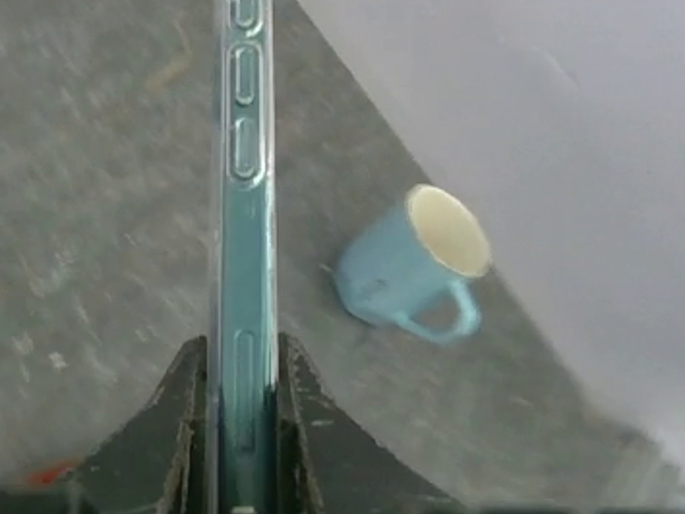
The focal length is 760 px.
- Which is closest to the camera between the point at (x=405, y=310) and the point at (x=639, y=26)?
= point at (x=405, y=310)
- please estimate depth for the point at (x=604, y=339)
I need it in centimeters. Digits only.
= 84.3
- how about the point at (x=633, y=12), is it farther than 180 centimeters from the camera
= nope
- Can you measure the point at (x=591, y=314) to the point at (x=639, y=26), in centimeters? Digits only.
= 29.7
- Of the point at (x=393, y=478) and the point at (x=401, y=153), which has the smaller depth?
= point at (x=393, y=478)
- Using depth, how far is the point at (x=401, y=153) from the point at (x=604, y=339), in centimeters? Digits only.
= 29.4
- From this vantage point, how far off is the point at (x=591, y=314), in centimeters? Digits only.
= 84.2
